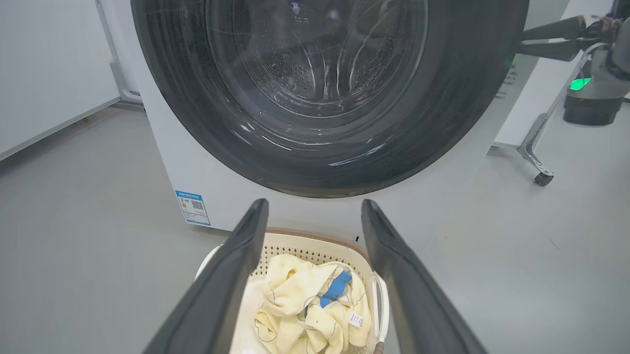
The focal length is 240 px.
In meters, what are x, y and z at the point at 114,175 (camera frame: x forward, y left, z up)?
(0.781, 0.649, -0.015)

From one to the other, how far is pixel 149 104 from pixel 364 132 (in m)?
0.37

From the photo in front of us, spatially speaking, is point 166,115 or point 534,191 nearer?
point 166,115

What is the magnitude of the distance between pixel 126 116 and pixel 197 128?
1.01 metres

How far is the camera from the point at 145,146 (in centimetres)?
92.7

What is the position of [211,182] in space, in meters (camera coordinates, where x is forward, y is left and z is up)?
(0.510, 0.213, -0.024)

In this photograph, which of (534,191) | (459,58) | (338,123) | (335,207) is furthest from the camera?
(534,191)

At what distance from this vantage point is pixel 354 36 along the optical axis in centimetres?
34.4

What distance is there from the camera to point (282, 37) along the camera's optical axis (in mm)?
364

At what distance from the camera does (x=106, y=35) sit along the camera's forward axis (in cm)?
99.2

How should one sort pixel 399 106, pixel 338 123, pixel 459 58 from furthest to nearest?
pixel 338 123 → pixel 399 106 → pixel 459 58

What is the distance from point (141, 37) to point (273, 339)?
0.52 metres

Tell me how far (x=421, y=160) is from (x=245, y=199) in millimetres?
355

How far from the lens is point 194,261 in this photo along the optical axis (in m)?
0.56

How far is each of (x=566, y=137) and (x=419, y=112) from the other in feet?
5.36

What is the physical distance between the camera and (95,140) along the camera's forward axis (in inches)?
37.02

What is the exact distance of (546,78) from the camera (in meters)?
0.87

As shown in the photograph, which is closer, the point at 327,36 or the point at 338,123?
the point at 327,36

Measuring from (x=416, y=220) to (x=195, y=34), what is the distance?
0.49 meters

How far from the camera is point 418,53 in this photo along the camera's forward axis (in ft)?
1.01

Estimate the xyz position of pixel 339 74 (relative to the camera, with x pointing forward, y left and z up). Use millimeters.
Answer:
(384, -42, 153)

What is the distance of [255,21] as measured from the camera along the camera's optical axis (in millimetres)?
352
